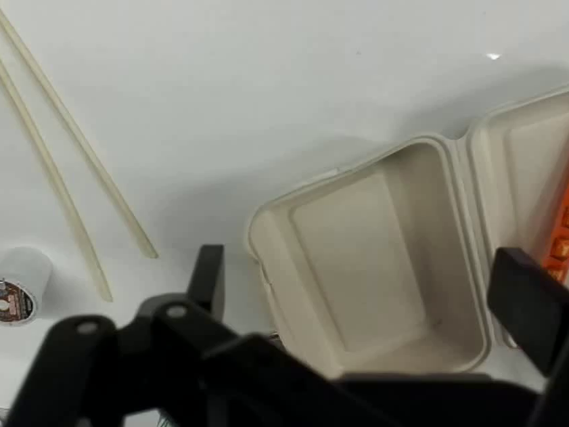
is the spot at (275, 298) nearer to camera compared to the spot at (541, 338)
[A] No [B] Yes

[A] No

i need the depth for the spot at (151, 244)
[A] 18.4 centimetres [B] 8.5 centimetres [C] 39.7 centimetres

[C] 39.7 centimetres

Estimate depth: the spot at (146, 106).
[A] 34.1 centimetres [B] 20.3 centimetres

[A] 34.1 centimetres

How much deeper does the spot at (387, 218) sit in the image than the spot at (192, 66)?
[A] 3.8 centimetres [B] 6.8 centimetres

[B] 6.8 centimetres

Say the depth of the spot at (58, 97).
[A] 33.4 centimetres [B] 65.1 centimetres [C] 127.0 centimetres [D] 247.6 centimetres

[A] 33.4 centimetres

